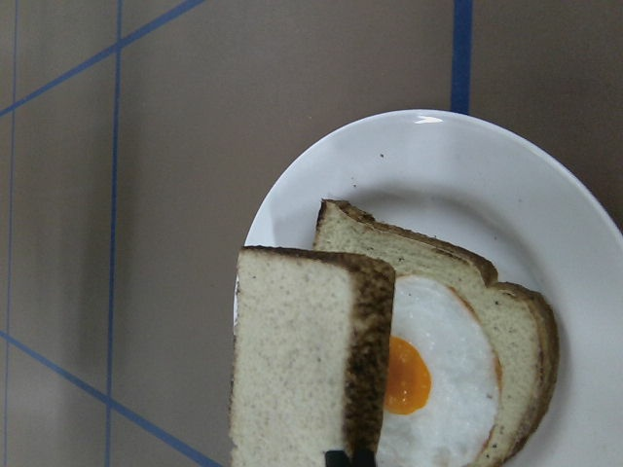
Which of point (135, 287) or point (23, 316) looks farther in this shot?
point (23, 316)

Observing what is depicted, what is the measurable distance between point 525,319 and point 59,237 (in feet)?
1.985

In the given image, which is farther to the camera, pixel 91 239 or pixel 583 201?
pixel 91 239

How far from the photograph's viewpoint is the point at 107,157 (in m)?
0.507

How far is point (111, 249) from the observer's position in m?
0.493

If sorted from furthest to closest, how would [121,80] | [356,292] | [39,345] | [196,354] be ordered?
[39,345] > [121,80] > [196,354] > [356,292]

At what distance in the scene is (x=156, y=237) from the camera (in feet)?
1.403

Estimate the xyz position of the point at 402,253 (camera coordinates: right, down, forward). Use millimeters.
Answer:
(40, 10, 201)

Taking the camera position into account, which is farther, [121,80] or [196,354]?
[121,80]

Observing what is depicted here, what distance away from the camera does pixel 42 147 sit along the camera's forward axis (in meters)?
0.664

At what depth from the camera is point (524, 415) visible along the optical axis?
16.8cm

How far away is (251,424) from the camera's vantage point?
6.21 inches

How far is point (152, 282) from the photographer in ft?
1.417

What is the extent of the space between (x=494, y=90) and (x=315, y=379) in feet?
0.526

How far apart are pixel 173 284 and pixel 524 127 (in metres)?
0.314

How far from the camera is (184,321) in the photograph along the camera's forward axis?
39.2 cm

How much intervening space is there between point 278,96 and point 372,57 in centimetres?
8.0

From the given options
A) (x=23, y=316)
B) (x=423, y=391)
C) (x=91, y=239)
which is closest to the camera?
(x=423, y=391)

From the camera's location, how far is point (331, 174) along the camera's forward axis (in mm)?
246

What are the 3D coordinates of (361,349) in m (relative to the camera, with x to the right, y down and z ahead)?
(0.014, 0.035, 0.133)

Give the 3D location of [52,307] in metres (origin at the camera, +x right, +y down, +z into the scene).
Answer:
(-0.358, 0.104, 0.618)

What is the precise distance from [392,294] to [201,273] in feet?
0.867

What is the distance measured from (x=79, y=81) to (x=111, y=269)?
0.256 m
